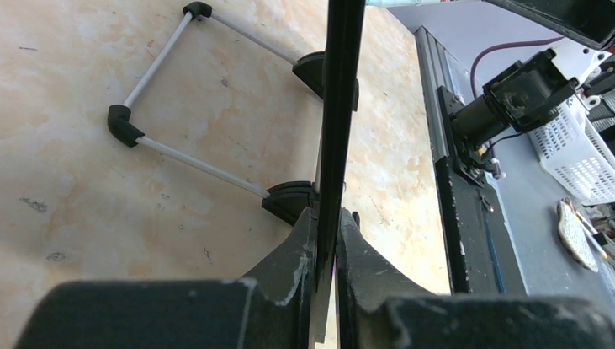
1. Between point x=567, y=58 and point x=192, y=3, what's closest to the camera? Answer in a sentence.
Point x=192, y=3 is nearer the lens.
2. Report the depth value at point x=108, y=140. A rough figure will do. Tell me briefly.
20 cm from the camera.
3. Along the viewing direction, how far away is point x=501, y=206? A rough figure will do. Tell me briefly.
Around 52 cm.
